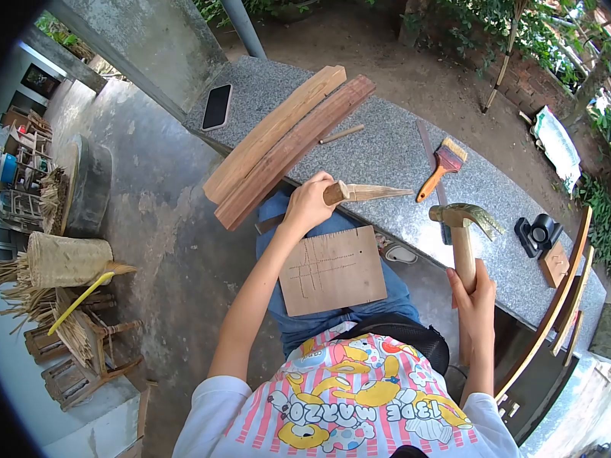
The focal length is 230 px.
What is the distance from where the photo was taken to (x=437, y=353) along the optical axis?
32.3 centimetres

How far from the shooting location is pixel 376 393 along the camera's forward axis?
214 mm

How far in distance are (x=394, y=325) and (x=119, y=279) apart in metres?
1.758

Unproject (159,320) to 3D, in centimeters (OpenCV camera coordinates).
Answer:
(-93.1, 56.2, 118.0)

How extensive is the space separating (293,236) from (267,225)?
14.3 centimetres

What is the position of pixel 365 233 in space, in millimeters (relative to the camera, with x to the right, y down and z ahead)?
(125, 9, 475)

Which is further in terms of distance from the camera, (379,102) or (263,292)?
(379,102)

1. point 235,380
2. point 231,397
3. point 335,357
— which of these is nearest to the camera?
point 231,397

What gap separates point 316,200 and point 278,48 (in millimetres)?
2123

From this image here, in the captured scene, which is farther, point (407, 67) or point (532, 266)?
point (407, 67)

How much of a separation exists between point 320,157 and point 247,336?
15.41 inches

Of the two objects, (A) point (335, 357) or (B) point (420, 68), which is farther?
(B) point (420, 68)

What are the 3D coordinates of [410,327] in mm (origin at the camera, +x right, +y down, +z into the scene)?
(187, 178, 364)

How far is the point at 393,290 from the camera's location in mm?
472

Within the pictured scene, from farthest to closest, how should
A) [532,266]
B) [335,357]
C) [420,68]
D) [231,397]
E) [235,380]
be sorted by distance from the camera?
[420,68]
[532,266]
[335,357]
[235,380]
[231,397]

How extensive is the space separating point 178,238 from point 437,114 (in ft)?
6.479

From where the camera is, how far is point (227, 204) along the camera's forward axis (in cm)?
48.6

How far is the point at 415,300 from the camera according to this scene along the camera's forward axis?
99.8 cm

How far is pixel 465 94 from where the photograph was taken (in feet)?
4.639

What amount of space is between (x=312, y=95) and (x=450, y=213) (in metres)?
0.402

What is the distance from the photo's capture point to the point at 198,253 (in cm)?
117.3

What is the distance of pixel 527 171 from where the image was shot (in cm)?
124.8

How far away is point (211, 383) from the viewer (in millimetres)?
253
